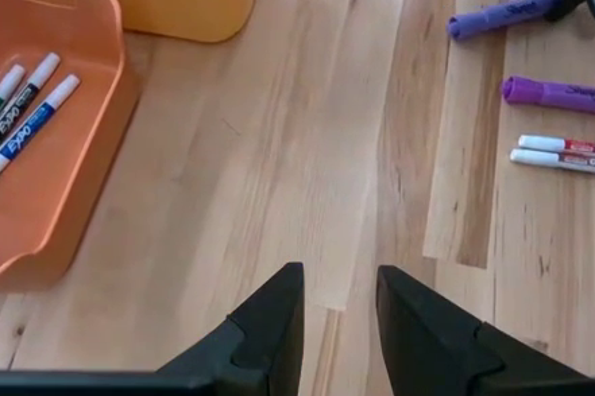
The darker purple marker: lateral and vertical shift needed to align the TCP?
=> 18.3 cm right / 2.7 cm up.
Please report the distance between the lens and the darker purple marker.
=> Roughly 32.2 cm.
